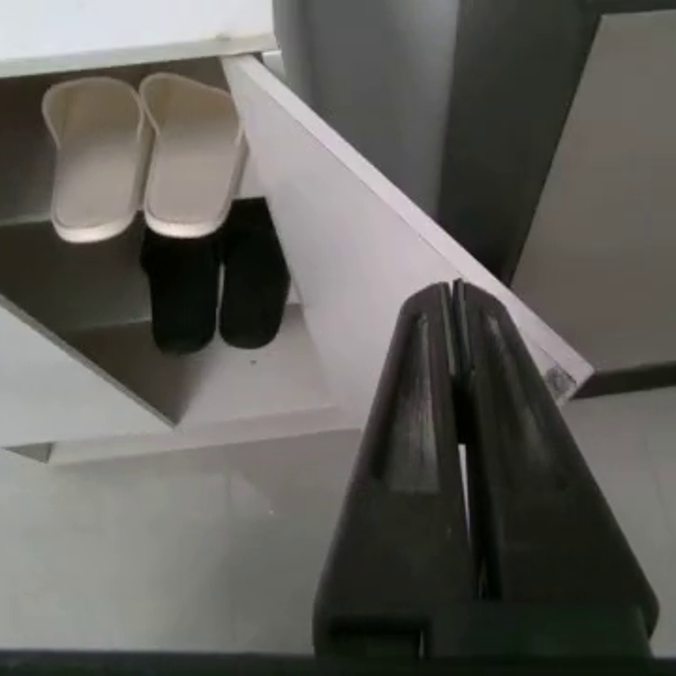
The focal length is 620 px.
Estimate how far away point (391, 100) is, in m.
0.838
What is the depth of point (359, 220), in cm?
36.5
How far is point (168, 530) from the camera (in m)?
1.102
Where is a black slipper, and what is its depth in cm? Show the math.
Position in the image: (179, 261)
Edges: (151, 291), (216, 291)
Apparent size = 216 - 151 = 65 px
Actual size ≈ 8.2 cm
Distance = focal length · actual size / apparent size = 620 · 8.2 / 65 = 78.2 cm
